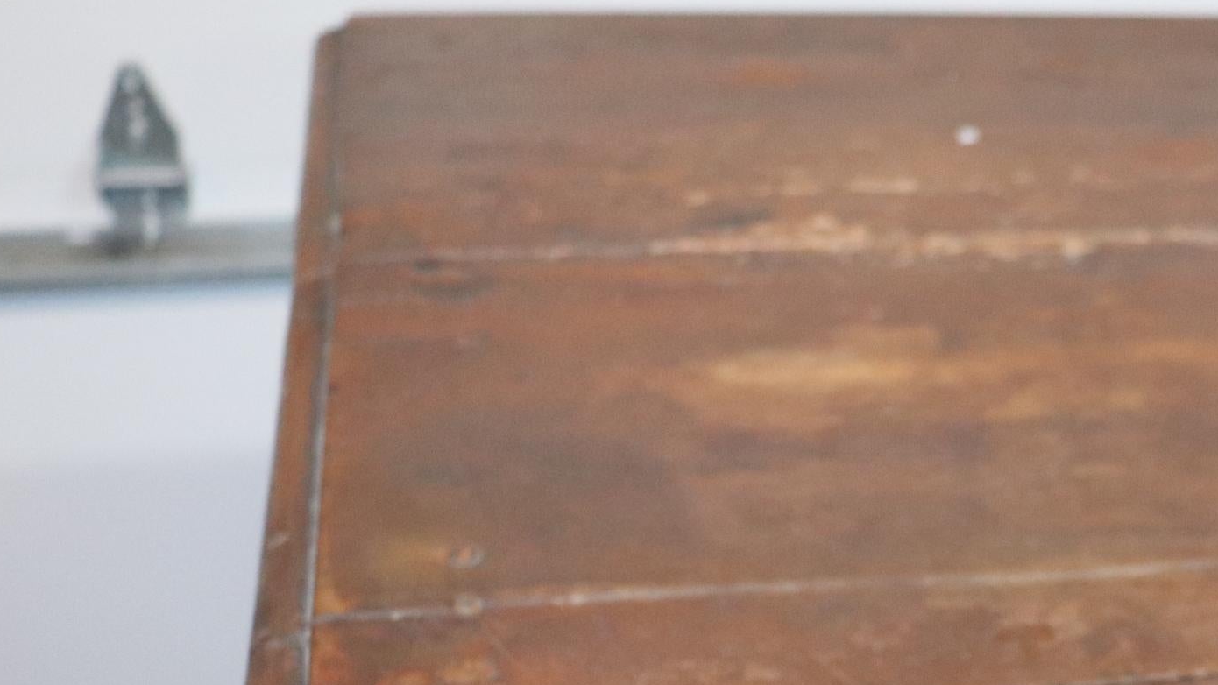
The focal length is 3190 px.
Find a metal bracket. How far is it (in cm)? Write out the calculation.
Position in the image: (139, 164)
Edge pixels: (134, 62), (142, 247)
Span in pixels = √((142 - 134)² + (247 - 62)²) = 185 px
Actual span ≈ 7.5 cm
Depth = focal length × actual span / span in pixels = 3190 × 7.5 / 185 = 129.3 cm
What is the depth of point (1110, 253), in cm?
102.0
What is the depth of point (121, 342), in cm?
135.3
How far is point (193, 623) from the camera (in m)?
1.45
